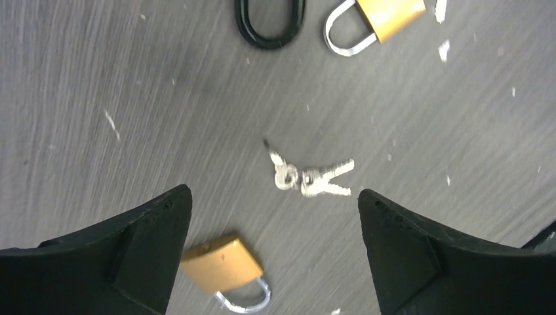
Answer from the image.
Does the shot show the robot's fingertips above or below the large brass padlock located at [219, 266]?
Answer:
In the shot, the robot's fingertips are above the large brass padlock located at [219, 266].
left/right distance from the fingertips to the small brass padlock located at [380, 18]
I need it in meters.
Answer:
From here, 0.063 meters right.
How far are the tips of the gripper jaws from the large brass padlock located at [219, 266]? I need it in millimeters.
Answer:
About 142 millimeters from the large brass padlock located at [219, 266].
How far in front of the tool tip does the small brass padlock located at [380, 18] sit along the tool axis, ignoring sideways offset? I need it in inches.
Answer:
About 3.5 inches along the axis.
